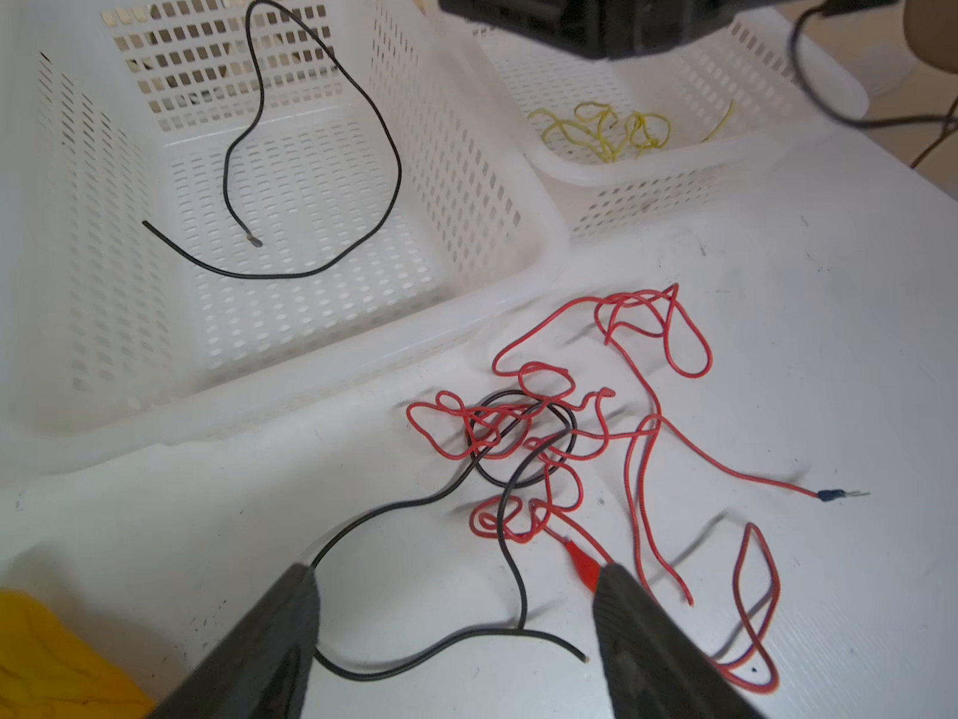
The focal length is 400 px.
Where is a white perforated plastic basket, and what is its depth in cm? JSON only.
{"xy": [684, 83], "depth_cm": 38.7}
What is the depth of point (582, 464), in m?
0.262
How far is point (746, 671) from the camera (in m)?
0.217
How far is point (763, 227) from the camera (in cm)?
36.7
